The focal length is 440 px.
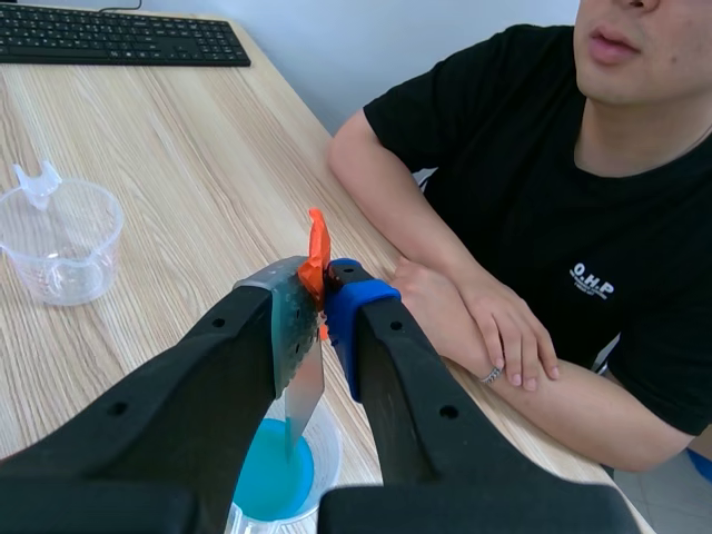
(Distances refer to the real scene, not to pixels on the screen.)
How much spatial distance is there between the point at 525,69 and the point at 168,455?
22.15 inches

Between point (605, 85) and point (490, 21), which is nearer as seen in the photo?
point (605, 85)

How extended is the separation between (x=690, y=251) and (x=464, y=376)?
0.914 ft

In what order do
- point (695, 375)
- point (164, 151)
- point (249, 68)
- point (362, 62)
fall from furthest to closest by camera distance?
1. point (362, 62)
2. point (249, 68)
3. point (164, 151)
4. point (695, 375)

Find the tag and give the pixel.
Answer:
(315,257)

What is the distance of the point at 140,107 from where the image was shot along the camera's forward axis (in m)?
0.593

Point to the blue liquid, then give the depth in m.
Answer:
(272, 470), 0.361 m

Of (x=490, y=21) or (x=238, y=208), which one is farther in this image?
(x=490, y=21)

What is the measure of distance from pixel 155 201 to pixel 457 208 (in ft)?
1.285

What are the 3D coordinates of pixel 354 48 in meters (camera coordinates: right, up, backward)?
(-0.017, 0.413, -0.827)

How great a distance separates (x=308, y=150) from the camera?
2.168 ft

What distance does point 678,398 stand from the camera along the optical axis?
1.513ft

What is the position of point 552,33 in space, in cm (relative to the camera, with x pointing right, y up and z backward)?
(22.5, 27.4, -51.0)

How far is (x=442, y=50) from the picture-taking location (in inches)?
31.72

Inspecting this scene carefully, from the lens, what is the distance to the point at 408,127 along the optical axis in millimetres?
572

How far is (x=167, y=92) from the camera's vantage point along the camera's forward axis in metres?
0.629

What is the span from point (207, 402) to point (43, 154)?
21.95 inches

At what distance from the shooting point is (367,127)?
1.939 feet

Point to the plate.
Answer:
(299, 354)

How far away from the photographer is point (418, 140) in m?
0.577
